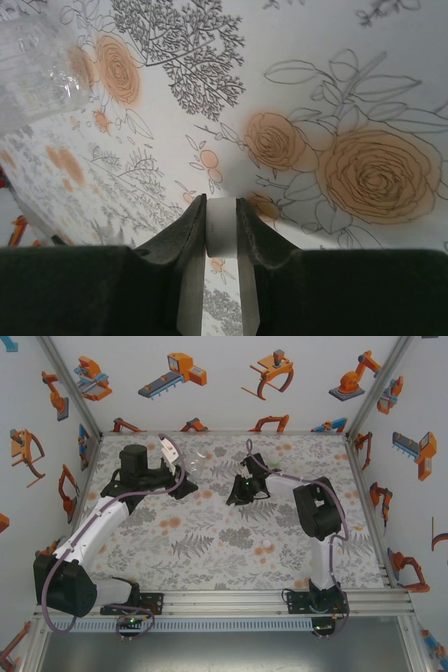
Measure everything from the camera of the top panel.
How far apart are the jaw tips and the small white cap seen at (223,231)?
23 mm
